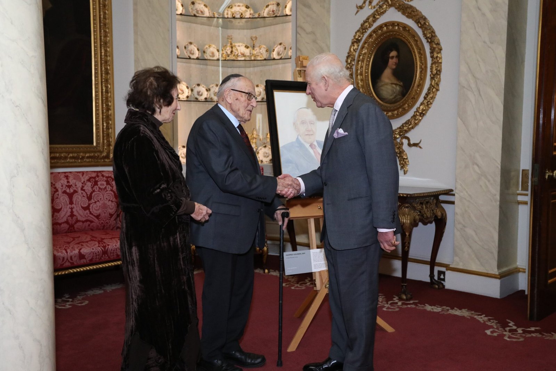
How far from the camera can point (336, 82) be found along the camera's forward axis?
2.71 m

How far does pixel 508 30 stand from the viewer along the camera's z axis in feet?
14.5

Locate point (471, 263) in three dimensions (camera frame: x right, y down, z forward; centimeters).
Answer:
(178, 72, 470)

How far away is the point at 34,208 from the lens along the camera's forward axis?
1851mm

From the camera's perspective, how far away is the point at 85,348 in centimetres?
336

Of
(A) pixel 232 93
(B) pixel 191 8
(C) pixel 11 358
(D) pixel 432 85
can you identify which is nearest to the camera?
(C) pixel 11 358

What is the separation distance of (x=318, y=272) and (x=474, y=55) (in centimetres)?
250

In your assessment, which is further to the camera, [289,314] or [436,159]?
[436,159]

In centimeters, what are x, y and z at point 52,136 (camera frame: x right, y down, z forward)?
(-229, -50, 520)

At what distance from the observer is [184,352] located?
2.58 metres

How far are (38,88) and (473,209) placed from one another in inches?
154

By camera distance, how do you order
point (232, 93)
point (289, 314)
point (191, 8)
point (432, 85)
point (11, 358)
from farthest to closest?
point (191, 8) > point (432, 85) > point (289, 314) > point (232, 93) > point (11, 358)

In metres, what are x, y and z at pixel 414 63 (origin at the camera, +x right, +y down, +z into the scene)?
(1.36, -1.22, 5.08)

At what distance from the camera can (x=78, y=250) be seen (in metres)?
4.49

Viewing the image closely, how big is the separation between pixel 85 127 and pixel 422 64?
3526 mm

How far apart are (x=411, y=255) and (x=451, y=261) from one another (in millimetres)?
437

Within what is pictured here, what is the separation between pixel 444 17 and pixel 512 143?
135 cm

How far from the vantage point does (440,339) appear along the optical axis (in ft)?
11.5

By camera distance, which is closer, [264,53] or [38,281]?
[38,281]

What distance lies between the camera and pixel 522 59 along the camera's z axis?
4.65 meters

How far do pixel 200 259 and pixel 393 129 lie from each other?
8.68 ft

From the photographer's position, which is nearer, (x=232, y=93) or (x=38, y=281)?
(x=38, y=281)

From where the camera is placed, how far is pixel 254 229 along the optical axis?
296 centimetres
